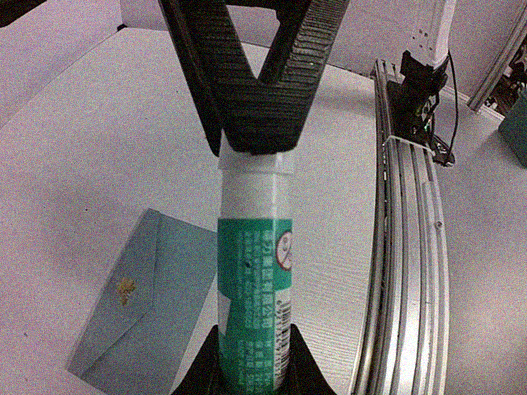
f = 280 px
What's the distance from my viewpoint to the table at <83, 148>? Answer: 38.6 cm.
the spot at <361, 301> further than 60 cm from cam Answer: No.
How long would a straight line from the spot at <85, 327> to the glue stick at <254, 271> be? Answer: 29.0 cm.
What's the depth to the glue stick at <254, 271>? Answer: 6.2 cm.
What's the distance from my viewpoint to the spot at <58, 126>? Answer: 41.1 cm.
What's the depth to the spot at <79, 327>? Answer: 24.0 cm.
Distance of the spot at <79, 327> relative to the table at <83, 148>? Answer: 27.6 cm.
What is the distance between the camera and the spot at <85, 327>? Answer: 24.2 cm.
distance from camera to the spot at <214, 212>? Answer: 34.7 cm.
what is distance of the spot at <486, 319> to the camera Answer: 27.3 cm.
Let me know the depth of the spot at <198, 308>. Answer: 27.4 cm.
